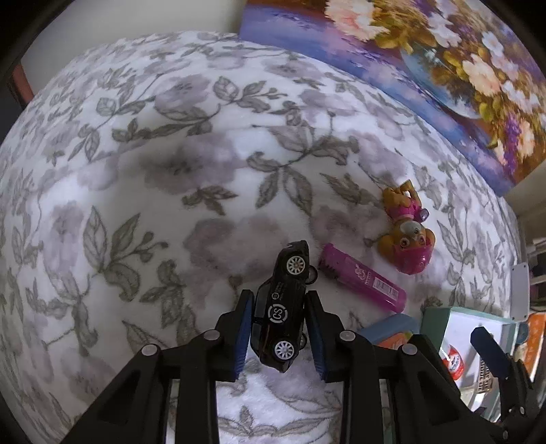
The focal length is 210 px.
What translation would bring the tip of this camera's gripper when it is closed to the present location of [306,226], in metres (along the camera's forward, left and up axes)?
(0.013, -0.021, 0.044)

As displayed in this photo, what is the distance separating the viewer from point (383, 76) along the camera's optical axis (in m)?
0.199

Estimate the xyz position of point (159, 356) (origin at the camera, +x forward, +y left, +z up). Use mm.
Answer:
(60, 44, -43)

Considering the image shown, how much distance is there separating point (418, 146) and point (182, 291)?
0.289 m

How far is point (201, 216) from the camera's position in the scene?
0.132 meters

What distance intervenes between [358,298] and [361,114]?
190mm

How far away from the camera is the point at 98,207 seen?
11.7 centimetres

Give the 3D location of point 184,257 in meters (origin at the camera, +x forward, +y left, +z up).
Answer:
(0.124, 0.058, -0.011)

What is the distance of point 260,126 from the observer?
0.518ft

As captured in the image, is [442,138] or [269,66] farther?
[442,138]

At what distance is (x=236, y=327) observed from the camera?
8.1cm

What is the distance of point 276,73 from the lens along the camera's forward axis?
0.607ft

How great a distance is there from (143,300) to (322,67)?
32.2cm

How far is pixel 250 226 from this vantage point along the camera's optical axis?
0.137 m

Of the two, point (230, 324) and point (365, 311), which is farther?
point (365, 311)

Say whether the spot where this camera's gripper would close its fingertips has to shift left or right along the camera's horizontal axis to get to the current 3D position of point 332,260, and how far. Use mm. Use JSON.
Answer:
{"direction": "right", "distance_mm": 36}

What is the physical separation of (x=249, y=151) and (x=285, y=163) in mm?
29

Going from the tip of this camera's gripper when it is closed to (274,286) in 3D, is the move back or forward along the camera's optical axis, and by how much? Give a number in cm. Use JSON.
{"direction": "back", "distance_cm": 2.7}

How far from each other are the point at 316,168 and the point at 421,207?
0.314 ft

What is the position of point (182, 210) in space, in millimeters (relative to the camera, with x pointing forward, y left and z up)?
(131, 64, 20)

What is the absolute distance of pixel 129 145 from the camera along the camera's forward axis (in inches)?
5.28

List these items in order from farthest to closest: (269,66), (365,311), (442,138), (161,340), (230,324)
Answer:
(442,138)
(269,66)
(365,311)
(161,340)
(230,324)

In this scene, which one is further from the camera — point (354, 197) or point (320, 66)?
point (320, 66)

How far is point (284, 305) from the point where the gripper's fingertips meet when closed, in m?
0.032

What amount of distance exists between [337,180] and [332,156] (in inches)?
0.93

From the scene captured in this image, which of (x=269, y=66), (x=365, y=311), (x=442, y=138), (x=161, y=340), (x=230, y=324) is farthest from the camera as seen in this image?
(x=442, y=138)

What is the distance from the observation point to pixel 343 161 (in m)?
0.163
